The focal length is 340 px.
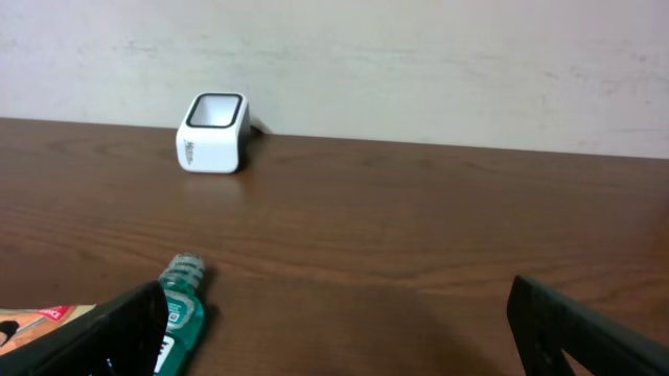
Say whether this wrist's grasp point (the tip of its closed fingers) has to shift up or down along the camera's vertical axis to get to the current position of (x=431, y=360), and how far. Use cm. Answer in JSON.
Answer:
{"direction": "down", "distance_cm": 9.8}

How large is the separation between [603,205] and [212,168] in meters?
0.532

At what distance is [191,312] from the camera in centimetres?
25.3

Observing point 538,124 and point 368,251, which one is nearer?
point 368,251

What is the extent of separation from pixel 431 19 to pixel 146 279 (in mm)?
488

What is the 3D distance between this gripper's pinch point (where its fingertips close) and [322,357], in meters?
0.188

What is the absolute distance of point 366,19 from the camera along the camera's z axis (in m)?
0.498

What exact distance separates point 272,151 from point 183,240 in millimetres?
231

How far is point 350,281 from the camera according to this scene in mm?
322

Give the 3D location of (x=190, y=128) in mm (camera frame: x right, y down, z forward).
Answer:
(-192, -79, 462)

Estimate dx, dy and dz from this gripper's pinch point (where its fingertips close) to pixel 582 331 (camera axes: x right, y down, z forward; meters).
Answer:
(0.049, -0.006, -0.029)

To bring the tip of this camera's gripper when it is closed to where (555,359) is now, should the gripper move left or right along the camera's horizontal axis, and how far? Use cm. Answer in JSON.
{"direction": "right", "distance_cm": 5.3}

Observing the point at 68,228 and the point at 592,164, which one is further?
the point at 592,164

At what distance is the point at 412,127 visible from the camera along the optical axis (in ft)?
1.876

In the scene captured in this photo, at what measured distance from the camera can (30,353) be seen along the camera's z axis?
0.203 feet

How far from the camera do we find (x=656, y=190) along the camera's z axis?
0.481 m

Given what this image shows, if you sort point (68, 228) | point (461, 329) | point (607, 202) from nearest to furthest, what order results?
point (461, 329) < point (68, 228) < point (607, 202)

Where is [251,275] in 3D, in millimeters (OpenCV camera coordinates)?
(-77, 85, 325)

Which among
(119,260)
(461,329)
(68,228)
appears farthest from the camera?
(68,228)

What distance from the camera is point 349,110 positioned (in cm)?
57.0

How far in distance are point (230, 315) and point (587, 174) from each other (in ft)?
1.793

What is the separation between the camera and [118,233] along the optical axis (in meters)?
0.372

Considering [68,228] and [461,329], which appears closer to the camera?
[461,329]

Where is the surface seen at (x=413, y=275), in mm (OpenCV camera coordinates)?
(80, 87, 331)

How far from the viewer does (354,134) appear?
59.0 centimetres

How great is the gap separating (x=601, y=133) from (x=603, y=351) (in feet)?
2.055

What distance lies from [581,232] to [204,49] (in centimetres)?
59.2
